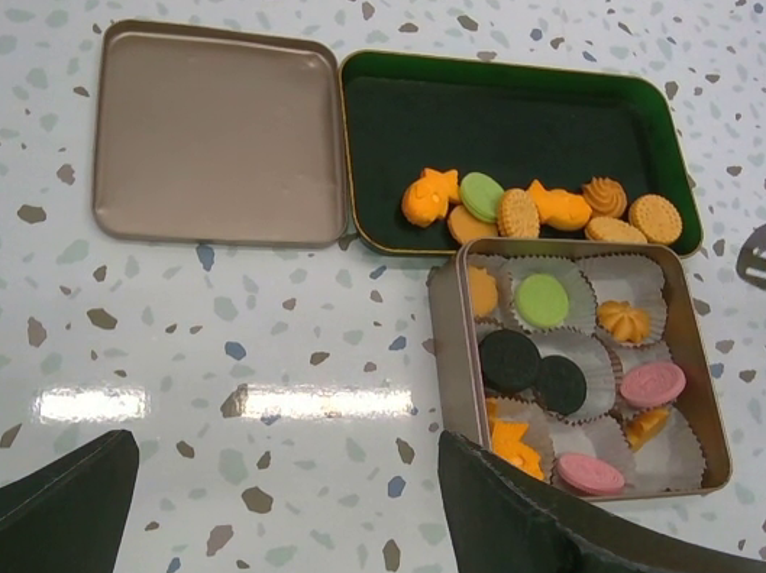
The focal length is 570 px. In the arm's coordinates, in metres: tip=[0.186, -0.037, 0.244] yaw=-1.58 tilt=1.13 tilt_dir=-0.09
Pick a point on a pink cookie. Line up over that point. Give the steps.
Pink cookie: at (585, 472)
Where the gripper would land: (235, 484)
Gap right in the picture ≈ 0.241 m
Gap up in the picture ≈ 0.009 m
Picture right, in the arm's axes = (cos(yaw), sin(yaw)) = (cos(-1.58), sin(-1.58)) = (-0.009, -1.000)
Picture up, in the arm's axes = (-sin(yaw), cos(yaw)) = (1.000, -0.009)
Move = gap right · picture right + gap up · picture up = 0.241 · (-0.009, -1.000) + 0.009 · (1.000, -0.009) = (0.007, -0.241) m
New position = tip + move = (0.186, -0.037) + (0.007, -0.241) = (0.193, -0.278) m
Distance to move = √(0.007² + (-0.241)²) = 0.241 m
Already lined up (within 0.02 m)? 0.241 ≥ 0.02, so no
